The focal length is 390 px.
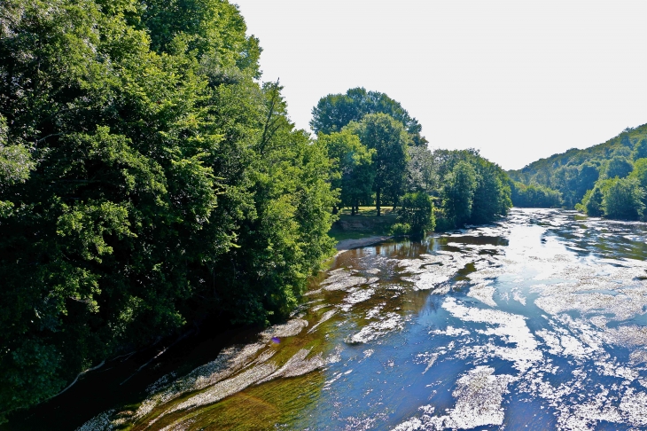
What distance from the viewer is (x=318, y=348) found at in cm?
1808

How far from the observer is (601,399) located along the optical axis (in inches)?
541

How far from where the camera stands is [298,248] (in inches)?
904

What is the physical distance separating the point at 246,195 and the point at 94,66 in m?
8.36

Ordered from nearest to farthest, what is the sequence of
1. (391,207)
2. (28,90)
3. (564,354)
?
(28,90)
(564,354)
(391,207)

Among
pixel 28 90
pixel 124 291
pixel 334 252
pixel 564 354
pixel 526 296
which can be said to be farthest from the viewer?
pixel 334 252

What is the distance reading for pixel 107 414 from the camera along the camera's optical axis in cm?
1267

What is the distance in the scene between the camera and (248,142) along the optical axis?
67.8ft

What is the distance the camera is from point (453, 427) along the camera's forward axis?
12219 millimetres

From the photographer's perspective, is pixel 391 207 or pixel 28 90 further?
pixel 391 207

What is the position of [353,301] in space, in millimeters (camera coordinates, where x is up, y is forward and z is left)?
(-5581, 25219, -1917)

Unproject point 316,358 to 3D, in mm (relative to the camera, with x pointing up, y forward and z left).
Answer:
(-6260, 17078, 291)

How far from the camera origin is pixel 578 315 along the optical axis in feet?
72.4

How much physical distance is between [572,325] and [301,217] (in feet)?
55.5

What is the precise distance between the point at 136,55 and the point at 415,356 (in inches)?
691

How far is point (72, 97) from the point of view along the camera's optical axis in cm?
1277

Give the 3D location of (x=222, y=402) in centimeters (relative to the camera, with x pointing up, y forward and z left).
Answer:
(-643, 1345, 347)

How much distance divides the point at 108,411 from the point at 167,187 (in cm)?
795

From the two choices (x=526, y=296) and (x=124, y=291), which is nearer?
(x=124, y=291)

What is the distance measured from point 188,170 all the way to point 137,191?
7.08 feet

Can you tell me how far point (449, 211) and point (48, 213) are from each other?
218ft

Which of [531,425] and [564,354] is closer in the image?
[531,425]

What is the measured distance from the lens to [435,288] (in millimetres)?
28391
